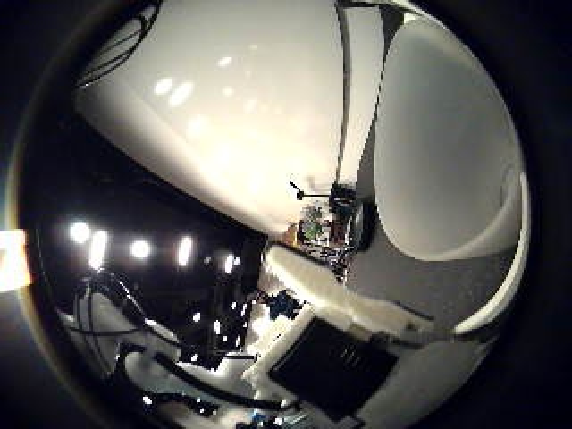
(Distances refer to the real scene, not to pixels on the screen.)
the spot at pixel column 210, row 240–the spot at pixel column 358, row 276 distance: 401 centimeters.
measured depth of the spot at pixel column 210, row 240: 363 centimeters.
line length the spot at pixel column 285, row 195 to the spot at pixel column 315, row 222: 51 centimeters.
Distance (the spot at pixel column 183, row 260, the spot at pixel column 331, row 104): 346 centimeters.
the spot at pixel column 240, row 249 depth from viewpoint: 514 centimeters.
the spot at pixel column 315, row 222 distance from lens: 165 centimeters.
